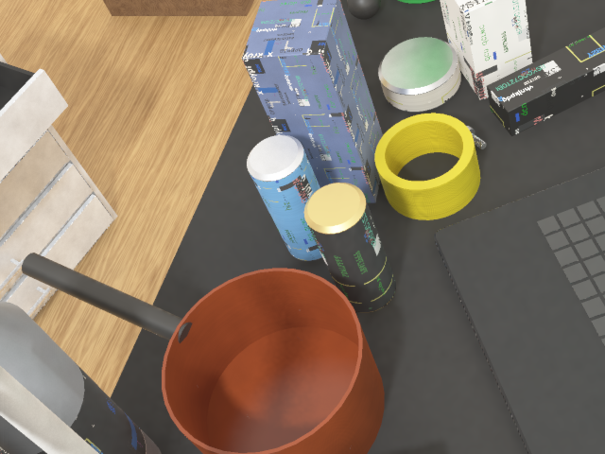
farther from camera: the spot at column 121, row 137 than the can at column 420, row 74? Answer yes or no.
yes
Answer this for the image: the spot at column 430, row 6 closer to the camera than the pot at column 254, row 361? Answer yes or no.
no
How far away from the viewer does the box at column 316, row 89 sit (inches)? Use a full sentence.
The depth of the box at column 316, row 89 is 31.6 inches.
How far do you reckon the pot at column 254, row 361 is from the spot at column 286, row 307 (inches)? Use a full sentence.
Measured in 3D, the distance from the pot at column 254, row 361 to the spot at column 286, row 307 is 2.4 inches.
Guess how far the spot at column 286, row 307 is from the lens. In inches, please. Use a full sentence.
By my estimate, the spot at column 286, row 307 is 32.7 inches from the camera.
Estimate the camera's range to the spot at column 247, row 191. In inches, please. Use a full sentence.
Looking through the camera, the spot at column 247, row 191 is about 38.6 inches away.
